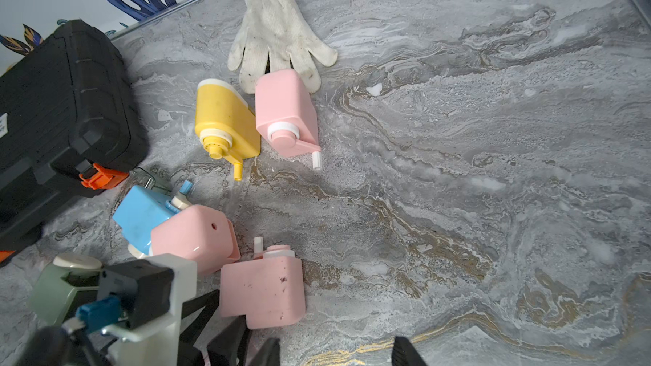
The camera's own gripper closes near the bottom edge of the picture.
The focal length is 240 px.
<question>left or right of the gripper, the yellow sharpener at (226, 123)?</question>
<answer>I'd say left.</answer>
<question>left or right of the gripper, the white glove at (277, 37)?</question>
<answer>I'd say left.</answer>
<question>left or right of the gripper, the pink pencil sharpener at (262, 289)?</question>
<answer>I'd say left.</answer>
